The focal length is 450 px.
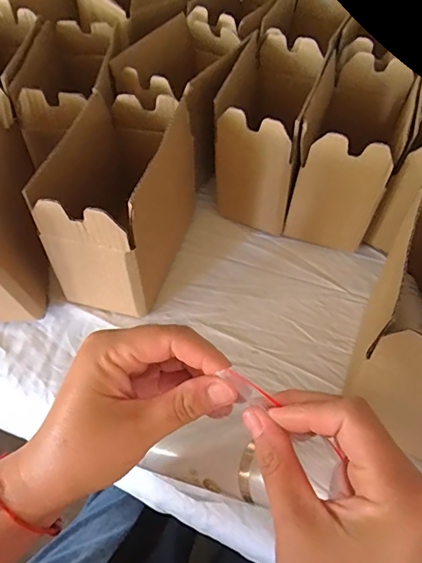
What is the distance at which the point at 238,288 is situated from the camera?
550 millimetres

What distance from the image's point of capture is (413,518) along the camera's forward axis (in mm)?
175

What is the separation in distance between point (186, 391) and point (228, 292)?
1.062ft

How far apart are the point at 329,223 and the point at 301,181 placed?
6.9 cm

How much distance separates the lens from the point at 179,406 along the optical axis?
223 millimetres

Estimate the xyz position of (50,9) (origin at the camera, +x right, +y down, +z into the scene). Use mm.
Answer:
(-260, -440, 721)

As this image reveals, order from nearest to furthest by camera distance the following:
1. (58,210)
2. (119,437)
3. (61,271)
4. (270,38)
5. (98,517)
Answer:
(119,437), (58,210), (61,271), (98,517), (270,38)

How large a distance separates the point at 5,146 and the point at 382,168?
429mm

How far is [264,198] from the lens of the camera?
0.567 metres

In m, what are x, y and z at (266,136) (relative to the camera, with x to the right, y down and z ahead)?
(0.060, -0.158, 0.484)

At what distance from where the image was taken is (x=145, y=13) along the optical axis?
651 millimetres

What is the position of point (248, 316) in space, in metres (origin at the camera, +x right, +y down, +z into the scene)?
(0.045, 0.041, 0.522)

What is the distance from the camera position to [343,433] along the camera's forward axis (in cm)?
19.1

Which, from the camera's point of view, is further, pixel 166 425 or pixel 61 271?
pixel 61 271

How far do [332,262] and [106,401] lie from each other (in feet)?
1.393

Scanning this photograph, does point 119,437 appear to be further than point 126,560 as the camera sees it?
No

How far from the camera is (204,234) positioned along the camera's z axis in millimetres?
611

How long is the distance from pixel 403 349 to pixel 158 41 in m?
0.526

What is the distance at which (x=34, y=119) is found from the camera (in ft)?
1.763

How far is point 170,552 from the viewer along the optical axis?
0.535 meters

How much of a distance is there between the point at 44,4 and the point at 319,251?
58.3 cm

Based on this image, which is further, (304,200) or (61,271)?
(304,200)

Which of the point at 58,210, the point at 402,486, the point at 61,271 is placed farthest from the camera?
the point at 61,271
